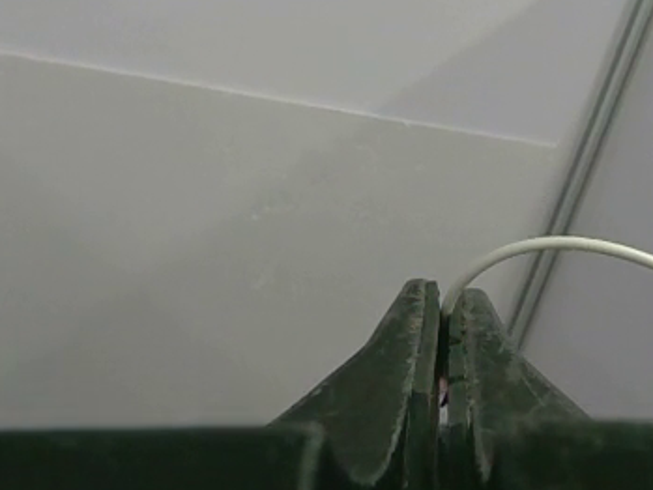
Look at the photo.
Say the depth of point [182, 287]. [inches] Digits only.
32.1

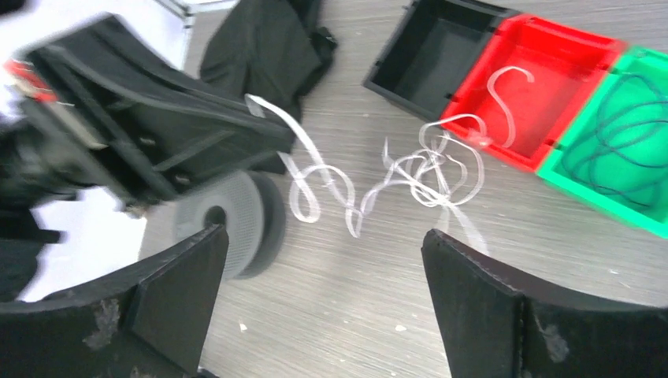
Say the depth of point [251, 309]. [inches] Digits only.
23.3

